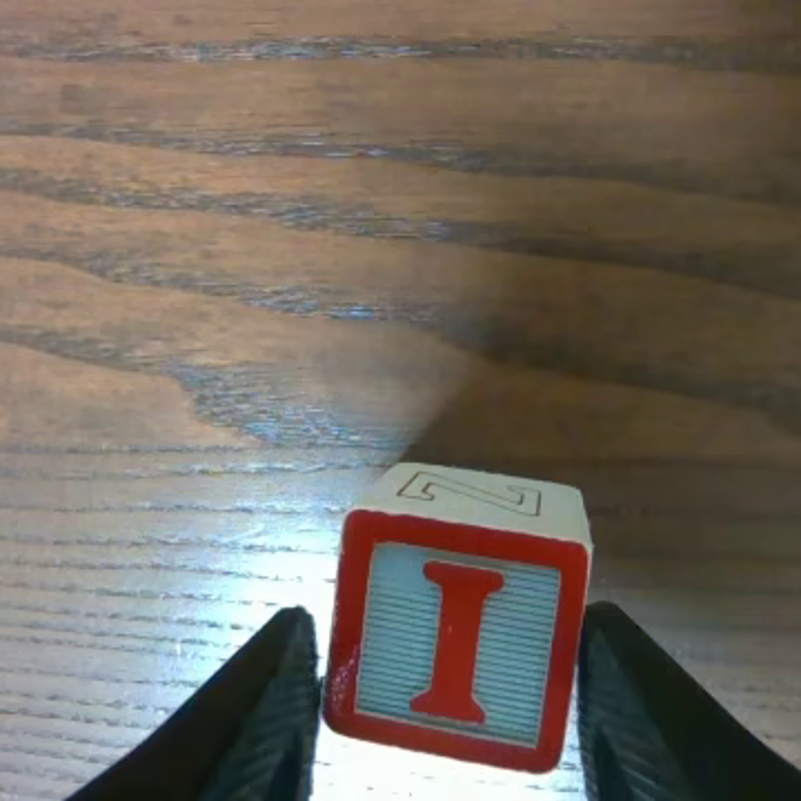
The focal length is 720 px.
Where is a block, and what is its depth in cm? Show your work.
Pixel: (468, 546)
Edge pixels: (337, 596), (577, 632)
Apparent size = √((577 - 337)² + (632 - 596)²) = 243 px
True size ≈ 2.8 cm
Depth = focal length × true size / apparent size = 720 × 2.8 / 243 = 8.3 cm
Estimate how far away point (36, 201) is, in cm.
12.1
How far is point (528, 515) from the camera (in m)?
0.090
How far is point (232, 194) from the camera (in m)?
0.116
